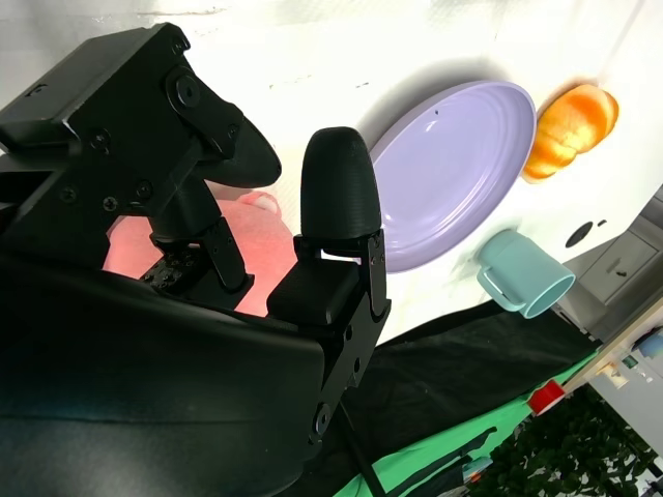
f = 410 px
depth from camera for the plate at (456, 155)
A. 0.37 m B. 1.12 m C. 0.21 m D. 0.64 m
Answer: A.
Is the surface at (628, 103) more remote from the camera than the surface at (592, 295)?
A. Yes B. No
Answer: B.
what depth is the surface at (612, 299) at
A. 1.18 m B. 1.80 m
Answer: B.
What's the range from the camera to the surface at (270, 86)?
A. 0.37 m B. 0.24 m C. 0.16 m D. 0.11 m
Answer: B.
